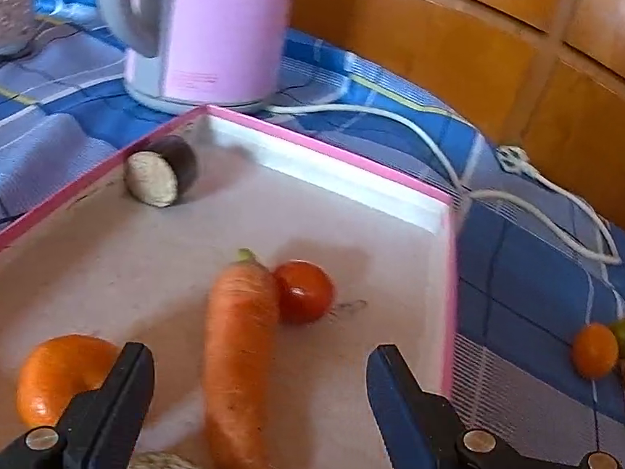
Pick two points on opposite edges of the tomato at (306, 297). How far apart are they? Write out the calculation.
True size ≈ 2.9 cm
Opposite edges: (300, 260), (311, 323)
Size in pixels = √((311 - 300)² + (323 - 260)²) = 64 px
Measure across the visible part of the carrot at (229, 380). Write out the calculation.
True size ≈ 2.5 cm
Opposite edges: (200, 380), (270, 381)
Size in pixels = √((270 - 200)² + (381 - 380)²) = 70 px
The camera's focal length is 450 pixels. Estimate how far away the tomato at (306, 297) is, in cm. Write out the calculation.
Distance from the camera = focal length · true size / size in pixels = 450 · 2.9 / 64 = 20.4 cm
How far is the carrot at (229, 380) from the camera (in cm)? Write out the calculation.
Distance from the camera = focal length · true size / size in pixels = 450 · 2.5 / 70 = 16.1 cm
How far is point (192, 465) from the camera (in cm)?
11.8
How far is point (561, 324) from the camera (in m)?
0.26
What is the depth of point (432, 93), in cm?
47.6
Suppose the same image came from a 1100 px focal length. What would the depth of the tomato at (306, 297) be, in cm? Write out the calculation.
Distance from the camera = focal length · true size / size in pixels = 1100 · 2.9 / 64 = 49.8 cm
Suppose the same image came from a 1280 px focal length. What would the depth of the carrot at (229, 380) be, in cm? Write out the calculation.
Distance from the camera = focal length · true size / size in pixels = 1280 · 2.5 / 70 = 45.7 cm
